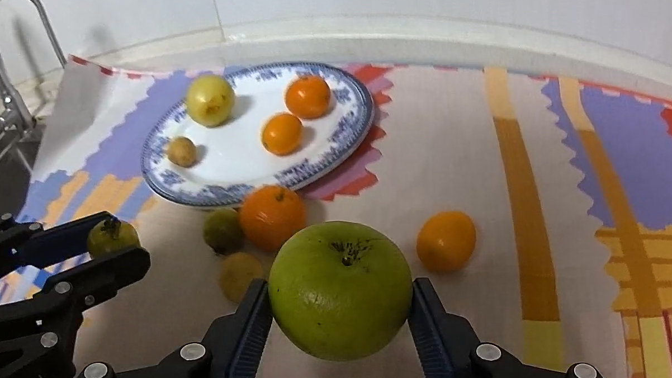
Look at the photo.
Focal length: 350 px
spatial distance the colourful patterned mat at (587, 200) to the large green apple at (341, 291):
220 mm.
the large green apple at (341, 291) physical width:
45 mm.
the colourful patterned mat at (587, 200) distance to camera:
211 mm.
